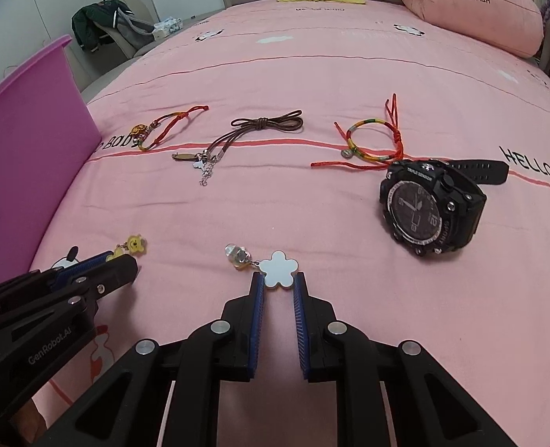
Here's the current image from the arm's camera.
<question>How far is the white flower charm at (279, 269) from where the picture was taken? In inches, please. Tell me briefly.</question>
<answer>Roughly 5.1 in.</answer>
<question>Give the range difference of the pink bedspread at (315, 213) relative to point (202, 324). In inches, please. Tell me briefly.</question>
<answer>Approximately 1.2 in.</answer>
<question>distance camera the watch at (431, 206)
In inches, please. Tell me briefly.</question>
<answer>The depth is 4.1 in.</answer>
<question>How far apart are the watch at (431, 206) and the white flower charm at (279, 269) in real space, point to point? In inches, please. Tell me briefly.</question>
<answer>Looks like 3.5 in.</answer>
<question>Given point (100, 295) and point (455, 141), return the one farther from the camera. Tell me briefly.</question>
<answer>Point (455, 141), it's more distant.</answer>
